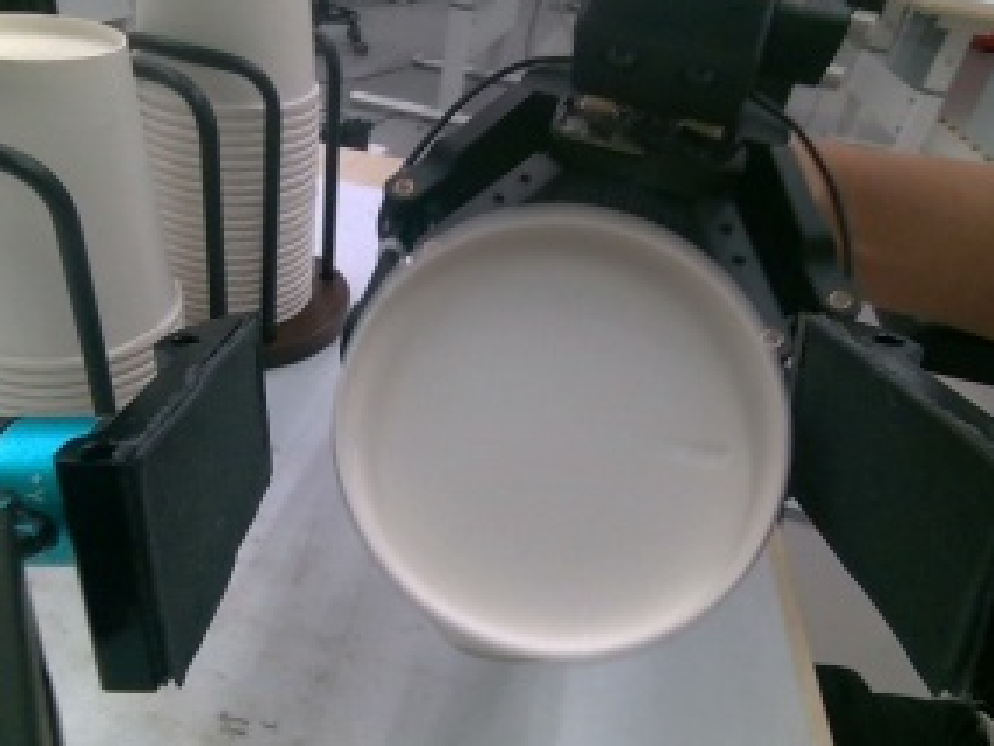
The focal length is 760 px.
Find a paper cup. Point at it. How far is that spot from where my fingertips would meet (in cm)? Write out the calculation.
Where the fingertips would meet: pixel (523, 403), depth ≈ 11.4 cm
Paper cup: pixel (565, 408), depth ≈ 9.6 cm
Ahead = object depth - fingertip depth = 9.6 - 11.4 = -1.8 cm
Right of the fingertips ≈ 0.4 cm
Down from the fingertips ≈ -0.1 cm
Total distance = √(ahead² + right² + down²) = √((-1.8)² + 0.4² + (-0.1)²) = 1.8 cm
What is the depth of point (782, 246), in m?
0.193
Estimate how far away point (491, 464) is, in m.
0.096
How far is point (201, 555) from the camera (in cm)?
8.8
